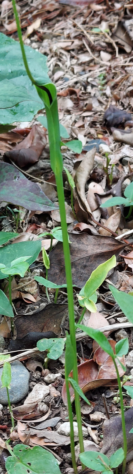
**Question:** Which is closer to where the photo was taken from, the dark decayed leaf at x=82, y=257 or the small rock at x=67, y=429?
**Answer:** Should be the small rock.

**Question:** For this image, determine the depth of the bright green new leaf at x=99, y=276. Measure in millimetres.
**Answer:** It's 424 millimetres away.

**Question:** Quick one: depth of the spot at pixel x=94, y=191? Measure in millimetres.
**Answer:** 730 millimetres from the camera.

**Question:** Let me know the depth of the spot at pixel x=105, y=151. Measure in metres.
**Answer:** Approximately 0.824 metres.

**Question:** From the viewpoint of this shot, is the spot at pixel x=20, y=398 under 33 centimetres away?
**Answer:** no

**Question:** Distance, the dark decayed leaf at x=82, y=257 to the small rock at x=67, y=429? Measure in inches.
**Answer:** Close to 7.9 inches.

